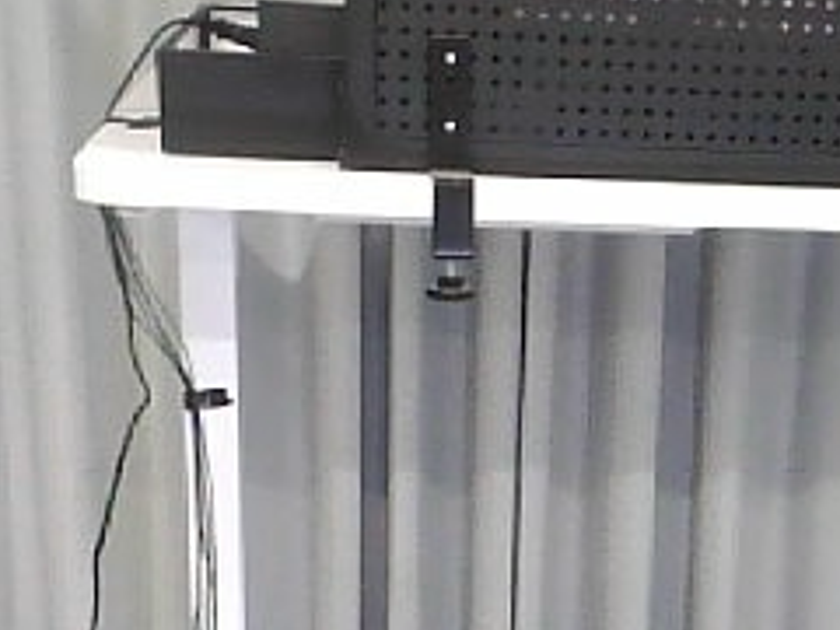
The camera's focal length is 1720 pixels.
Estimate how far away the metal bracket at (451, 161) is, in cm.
117.1
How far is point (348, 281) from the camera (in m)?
1.92
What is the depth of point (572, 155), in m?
1.23
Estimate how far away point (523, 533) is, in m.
2.04
